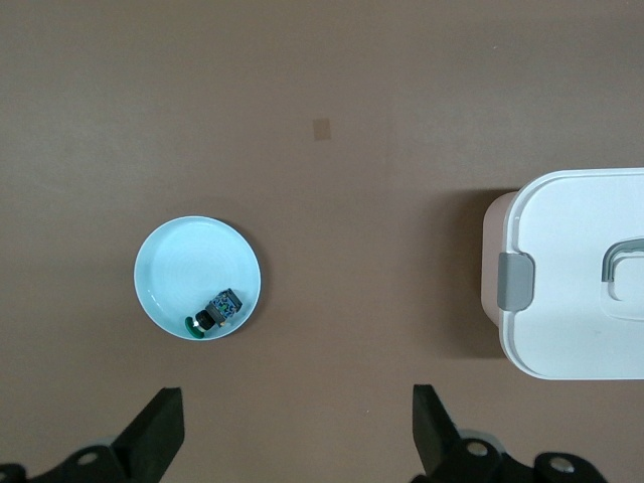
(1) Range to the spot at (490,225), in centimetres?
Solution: 51.0 centimetres
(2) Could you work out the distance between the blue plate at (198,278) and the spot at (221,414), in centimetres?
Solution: 22.2 centimetres
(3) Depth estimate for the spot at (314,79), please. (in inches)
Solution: 21.6 inches
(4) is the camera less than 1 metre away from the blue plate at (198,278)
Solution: Yes
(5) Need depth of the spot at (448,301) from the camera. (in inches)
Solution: 23.1 inches
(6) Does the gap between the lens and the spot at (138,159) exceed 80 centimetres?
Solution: No
